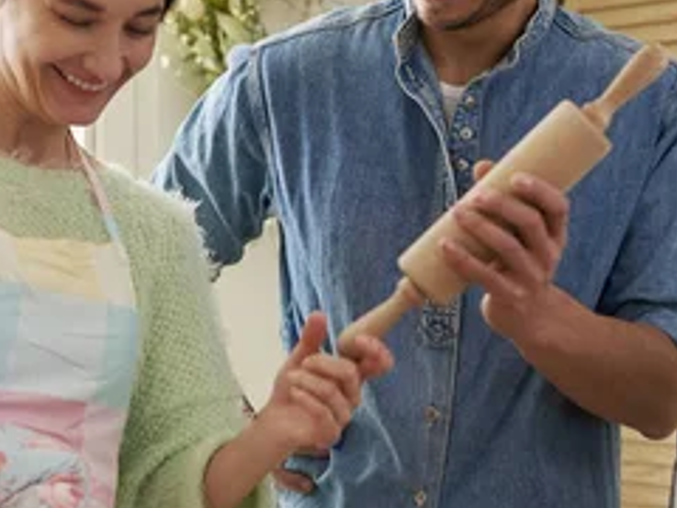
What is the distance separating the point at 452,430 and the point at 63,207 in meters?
0.53

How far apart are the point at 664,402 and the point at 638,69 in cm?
61

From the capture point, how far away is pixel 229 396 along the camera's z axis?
2.06m

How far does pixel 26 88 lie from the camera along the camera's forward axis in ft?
6.55

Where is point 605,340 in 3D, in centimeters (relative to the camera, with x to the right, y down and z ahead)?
(26, 8, 220)

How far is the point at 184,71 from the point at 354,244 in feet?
6.55

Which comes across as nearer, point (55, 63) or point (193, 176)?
point (55, 63)

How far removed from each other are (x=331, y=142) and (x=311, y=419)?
1.75 feet

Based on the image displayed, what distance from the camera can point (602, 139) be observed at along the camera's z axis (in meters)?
1.78

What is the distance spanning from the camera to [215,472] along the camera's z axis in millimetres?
2034

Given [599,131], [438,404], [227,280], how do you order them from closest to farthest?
[599,131]
[438,404]
[227,280]

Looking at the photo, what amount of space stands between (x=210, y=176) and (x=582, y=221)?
17.5 inches

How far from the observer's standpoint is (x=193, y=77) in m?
4.36

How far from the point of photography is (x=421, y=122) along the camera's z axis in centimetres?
241

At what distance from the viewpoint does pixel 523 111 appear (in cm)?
238

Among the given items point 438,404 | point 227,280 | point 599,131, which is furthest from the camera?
point 227,280

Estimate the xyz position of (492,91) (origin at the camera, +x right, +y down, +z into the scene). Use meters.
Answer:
(0.16, -0.17, 2.38)

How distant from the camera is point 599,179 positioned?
235 cm

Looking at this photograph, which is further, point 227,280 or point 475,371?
point 227,280

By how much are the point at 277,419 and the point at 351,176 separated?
1.58 feet

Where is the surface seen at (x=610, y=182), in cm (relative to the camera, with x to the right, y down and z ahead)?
(28, -8, 235)

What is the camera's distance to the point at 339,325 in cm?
241
